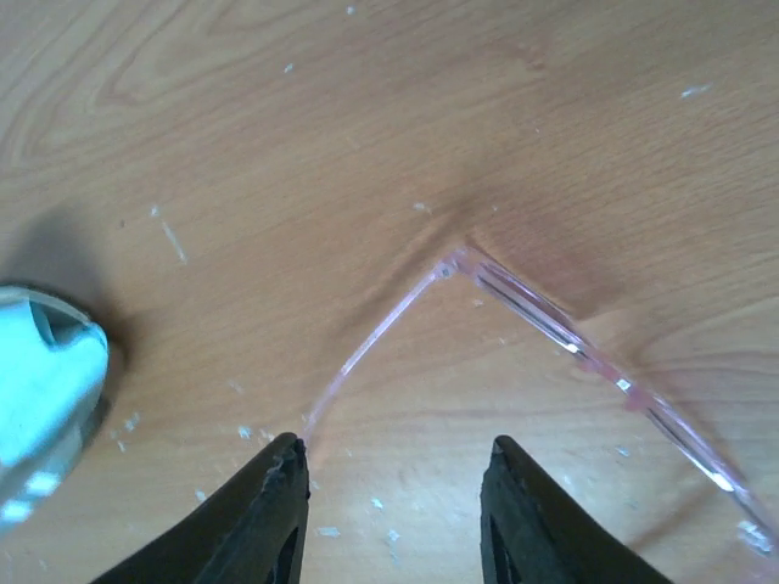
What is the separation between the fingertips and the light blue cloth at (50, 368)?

roughly 26.0 centimeters

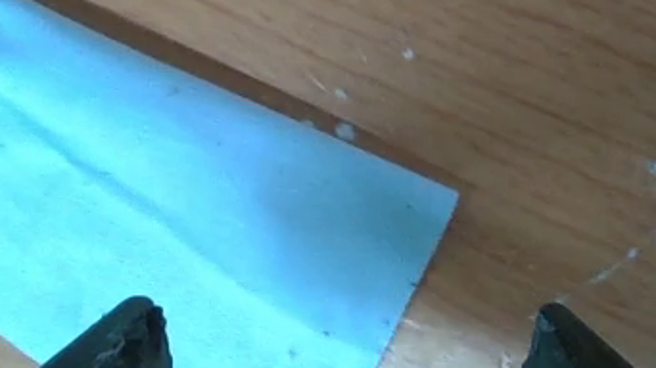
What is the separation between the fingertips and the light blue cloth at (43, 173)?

roughly 7.7 centimeters

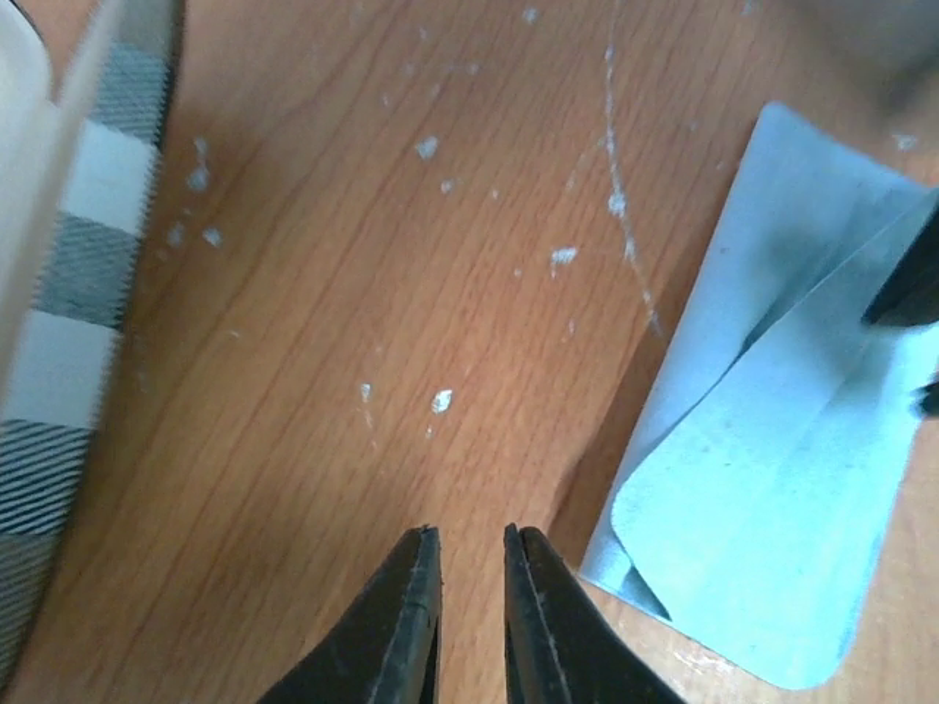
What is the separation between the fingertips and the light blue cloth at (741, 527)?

roughly 7.3 centimeters

